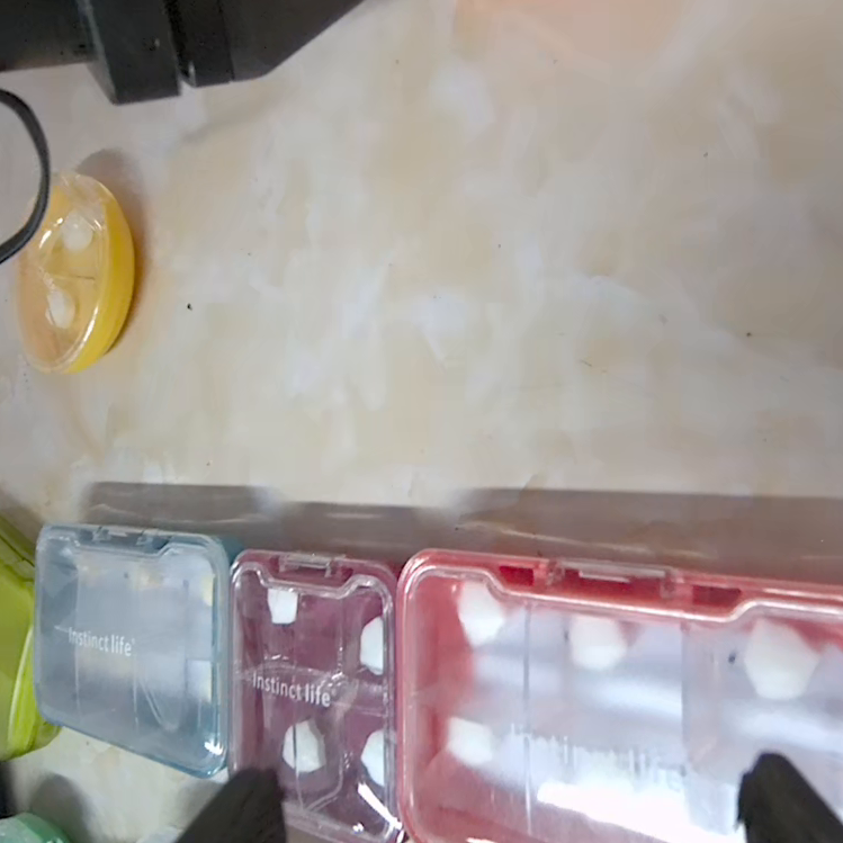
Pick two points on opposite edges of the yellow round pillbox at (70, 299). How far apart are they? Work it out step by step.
Actual size ≈ 7.8 cm
Edge pixels: (48, 373), (106, 186)
Apparent size = sqrt((106 - 48)^2 + (373 - 186)^2) = 196 px
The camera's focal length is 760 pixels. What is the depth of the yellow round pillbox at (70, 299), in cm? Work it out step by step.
Distance from the camera = focal length * actual size / apparent size = 760 * 7.8 / 196 = 30.2 cm
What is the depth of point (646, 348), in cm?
18.3
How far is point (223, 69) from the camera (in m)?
0.180
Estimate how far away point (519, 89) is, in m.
0.208
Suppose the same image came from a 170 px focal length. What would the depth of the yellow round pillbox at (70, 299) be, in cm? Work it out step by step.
Distance from the camera = focal length * actual size / apparent size = 170 * 7.8 / 196 = 6.8 cm
